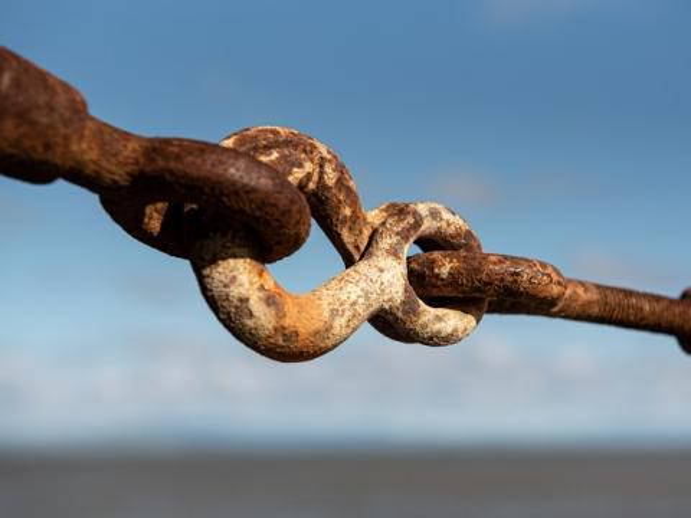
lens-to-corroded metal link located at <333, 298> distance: 15.8 in
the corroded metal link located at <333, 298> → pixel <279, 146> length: 1.8 in
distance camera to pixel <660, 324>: 20.7 in
